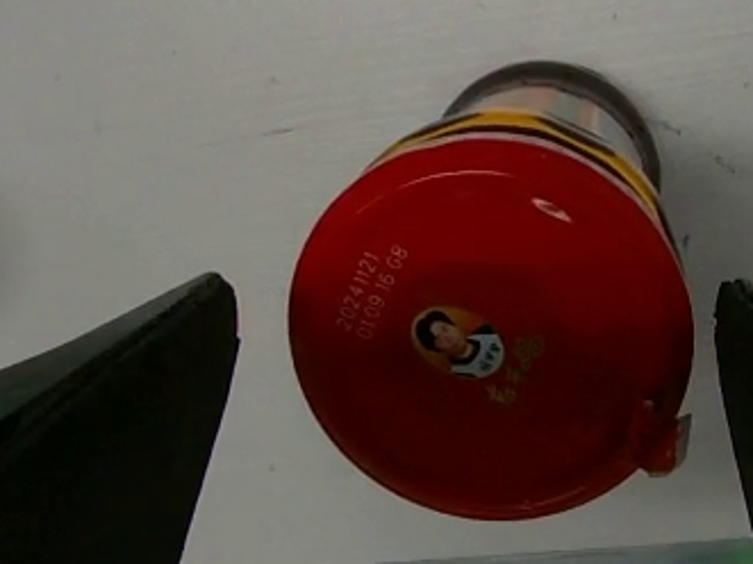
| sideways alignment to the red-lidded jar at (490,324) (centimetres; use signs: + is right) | 0.3 |
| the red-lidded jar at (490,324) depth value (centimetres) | 13.9 |
